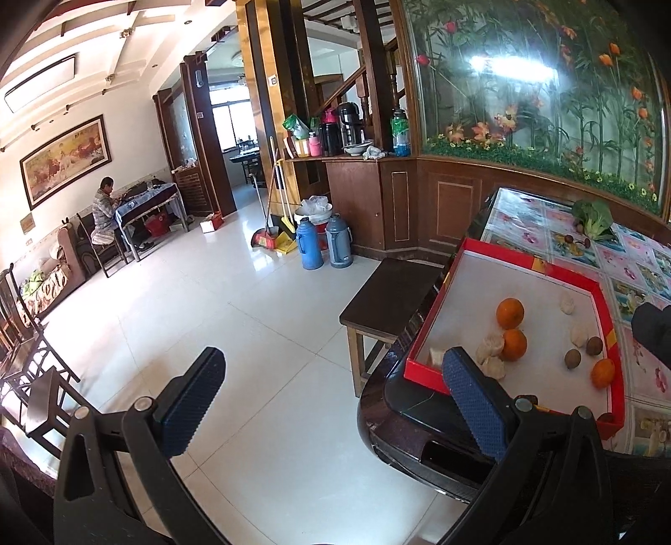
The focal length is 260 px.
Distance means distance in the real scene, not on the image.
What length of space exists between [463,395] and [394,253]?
1.763 metres

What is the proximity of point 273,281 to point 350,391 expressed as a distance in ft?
3.428

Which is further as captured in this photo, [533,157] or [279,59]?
[279,59]

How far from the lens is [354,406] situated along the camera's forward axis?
0.950 meters

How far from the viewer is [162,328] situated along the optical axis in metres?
1.511

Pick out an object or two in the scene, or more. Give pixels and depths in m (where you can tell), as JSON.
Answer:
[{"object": "person", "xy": [102, 209]}, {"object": "tray", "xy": [503, 256], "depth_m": 0.346}, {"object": "dark wooden stool", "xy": [390, 293], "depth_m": 0.773}]

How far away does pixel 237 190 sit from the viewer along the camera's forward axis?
4245mm

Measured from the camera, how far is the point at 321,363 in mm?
1164

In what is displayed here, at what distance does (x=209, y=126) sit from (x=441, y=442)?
3.807 metres

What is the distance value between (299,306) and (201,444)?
0.967 meters

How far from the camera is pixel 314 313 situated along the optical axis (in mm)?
1476

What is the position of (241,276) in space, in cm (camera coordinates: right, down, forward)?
(-70.7, 0.3, 192.7)

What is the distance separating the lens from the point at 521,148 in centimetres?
103.6

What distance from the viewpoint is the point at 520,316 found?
0.764 feet

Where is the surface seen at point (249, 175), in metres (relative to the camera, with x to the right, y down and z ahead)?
(-1.414, -1.725, 4.012)

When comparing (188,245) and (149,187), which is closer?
(188,245)

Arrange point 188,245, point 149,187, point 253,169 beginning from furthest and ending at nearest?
point 253,169 → point 149,187 → point 188,245

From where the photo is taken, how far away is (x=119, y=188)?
3100mm
